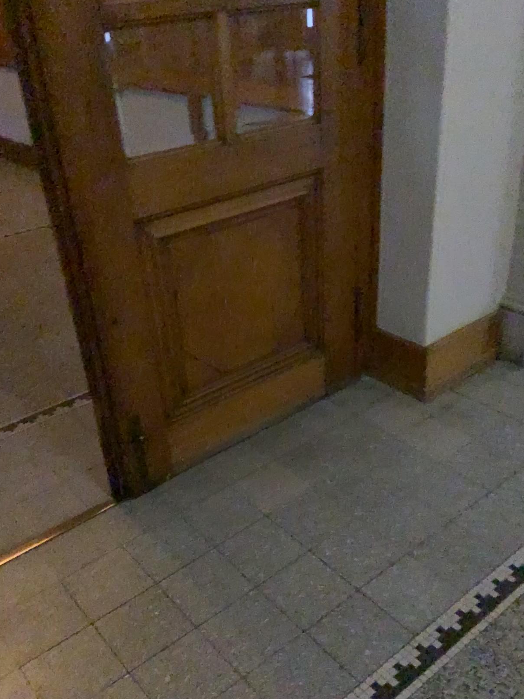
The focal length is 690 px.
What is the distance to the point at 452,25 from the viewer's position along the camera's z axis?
2119 millimetres

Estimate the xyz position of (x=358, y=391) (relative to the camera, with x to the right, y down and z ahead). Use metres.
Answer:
(0.39, 0.17, 2.74)

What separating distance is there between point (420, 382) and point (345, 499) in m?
0.67

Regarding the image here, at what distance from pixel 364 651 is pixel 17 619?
3.06ft

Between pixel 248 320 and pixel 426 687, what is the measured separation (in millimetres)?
1252

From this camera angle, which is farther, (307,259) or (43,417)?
(43,417)

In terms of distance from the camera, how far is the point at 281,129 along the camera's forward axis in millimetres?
2193

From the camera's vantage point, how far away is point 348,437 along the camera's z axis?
250 cm

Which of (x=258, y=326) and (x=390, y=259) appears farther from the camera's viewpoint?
(x=390, y=259)

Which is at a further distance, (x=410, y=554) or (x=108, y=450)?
(x=108, y=450)

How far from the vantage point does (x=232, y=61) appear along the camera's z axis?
3.53 m

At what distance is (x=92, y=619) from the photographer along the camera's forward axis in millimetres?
1845

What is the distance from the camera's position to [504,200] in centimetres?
260

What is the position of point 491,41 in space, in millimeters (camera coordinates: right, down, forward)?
(765, -1025, 2288)

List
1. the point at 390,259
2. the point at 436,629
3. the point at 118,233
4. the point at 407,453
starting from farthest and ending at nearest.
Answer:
the point at 390,259, the point at 407,453, the point at 118,233, the point at 436,629

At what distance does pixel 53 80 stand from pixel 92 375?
809 millimetres

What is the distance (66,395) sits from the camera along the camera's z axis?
114 inches

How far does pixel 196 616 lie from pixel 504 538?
3.02 feet

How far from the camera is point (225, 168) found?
2078 millimetres

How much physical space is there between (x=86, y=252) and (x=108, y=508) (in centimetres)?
87

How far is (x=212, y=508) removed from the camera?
2211 mm

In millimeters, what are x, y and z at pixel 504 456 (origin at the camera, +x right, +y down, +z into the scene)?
(834, 369, 2339)

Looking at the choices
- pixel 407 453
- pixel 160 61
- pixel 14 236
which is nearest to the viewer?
pixel 407 453
